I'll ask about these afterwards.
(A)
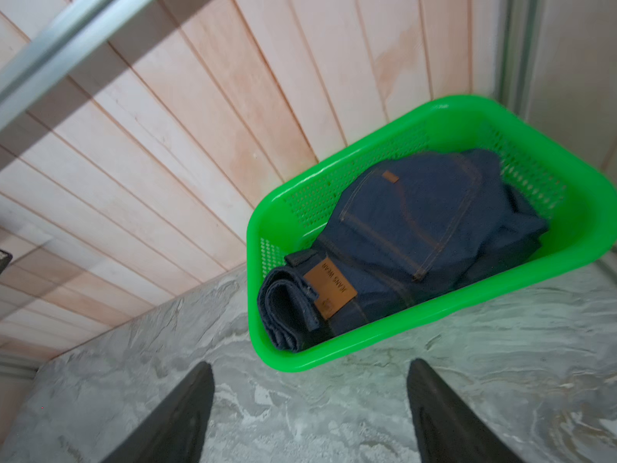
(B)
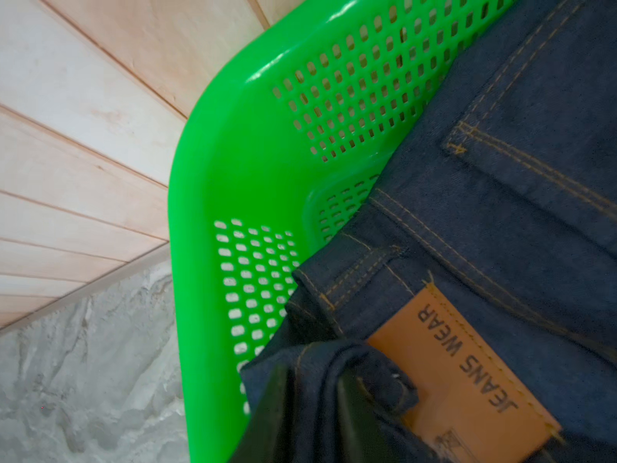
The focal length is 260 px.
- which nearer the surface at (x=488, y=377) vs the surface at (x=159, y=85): The surface at (x=488, y=377).
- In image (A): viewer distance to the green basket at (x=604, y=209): 21.6 centimeters.
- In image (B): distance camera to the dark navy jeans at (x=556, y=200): 11.3 centimeters.
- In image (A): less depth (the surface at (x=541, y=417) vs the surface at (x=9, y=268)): The surface at (x=541, y=417).
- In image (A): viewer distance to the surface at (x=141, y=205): 42.4 centimeters.
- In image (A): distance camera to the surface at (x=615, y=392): 22.6 centimeters.
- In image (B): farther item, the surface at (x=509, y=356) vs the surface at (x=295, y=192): The surface at (x=295, y=192).
